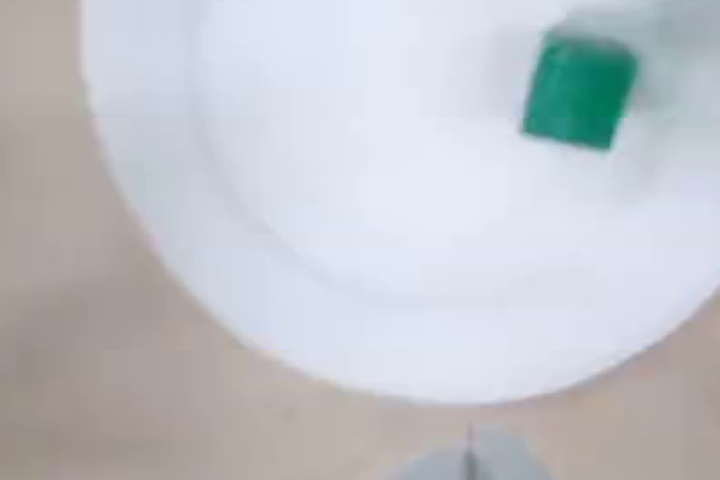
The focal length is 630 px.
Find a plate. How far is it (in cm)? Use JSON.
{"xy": [328, 102], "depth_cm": 17.6}
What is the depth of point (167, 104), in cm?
18.6
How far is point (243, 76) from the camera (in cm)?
17.9
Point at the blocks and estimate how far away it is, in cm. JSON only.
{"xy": [577, 93], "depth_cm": 14.9}
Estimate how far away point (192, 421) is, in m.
0.234
